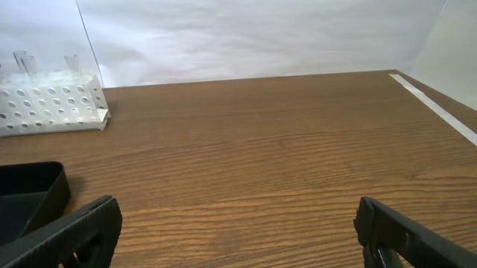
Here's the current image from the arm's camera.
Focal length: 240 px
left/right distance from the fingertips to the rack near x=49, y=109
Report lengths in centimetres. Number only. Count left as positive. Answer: 32.5
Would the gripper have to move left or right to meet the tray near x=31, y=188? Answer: left
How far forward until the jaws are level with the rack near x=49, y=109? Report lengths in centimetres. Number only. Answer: 26.3
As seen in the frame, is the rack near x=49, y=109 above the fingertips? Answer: yes
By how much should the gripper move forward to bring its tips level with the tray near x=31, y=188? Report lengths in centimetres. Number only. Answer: 13.2
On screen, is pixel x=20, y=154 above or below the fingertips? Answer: above
